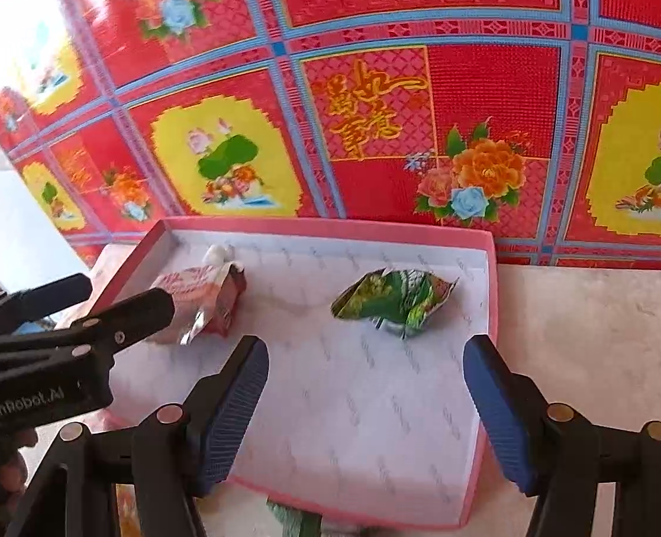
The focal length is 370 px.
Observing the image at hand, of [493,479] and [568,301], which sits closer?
[493,479]

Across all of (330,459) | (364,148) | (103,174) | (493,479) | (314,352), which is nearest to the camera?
(493,479)

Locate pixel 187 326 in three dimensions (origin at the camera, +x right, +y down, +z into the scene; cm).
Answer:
(-8.7, 3.5, 20.7)

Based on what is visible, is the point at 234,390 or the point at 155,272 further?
the point at 155,272

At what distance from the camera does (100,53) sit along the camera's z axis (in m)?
0.181

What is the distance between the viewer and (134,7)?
15.1cm

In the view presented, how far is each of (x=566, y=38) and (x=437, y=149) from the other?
0.301 feet

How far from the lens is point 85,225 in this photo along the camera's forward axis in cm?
36.4

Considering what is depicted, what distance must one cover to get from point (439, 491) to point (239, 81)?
23.8 centimetres

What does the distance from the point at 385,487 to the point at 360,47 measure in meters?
0.214

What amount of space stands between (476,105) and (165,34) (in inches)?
7.06

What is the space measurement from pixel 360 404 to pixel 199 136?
194mm

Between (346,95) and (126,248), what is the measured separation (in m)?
0.304

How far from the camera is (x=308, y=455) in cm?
17.6

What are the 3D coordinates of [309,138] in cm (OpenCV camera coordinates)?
(-1.3, -7.5, 20.0)

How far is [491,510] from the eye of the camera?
13.3cm

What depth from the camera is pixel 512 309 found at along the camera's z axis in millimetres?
202

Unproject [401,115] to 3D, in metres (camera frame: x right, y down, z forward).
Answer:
(0.036, -0.079, 0.173)

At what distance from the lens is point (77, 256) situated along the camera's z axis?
1.492 feet

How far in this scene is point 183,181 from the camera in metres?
0.261

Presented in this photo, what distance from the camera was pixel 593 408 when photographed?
0.473 feet

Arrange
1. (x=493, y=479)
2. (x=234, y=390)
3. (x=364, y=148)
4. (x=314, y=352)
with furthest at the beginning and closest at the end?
(x=314, y=352)
(x=364, y=148)
(x=493, y=479)
(x=234, y=390)

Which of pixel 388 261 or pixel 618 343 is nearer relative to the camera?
pixel 618 343
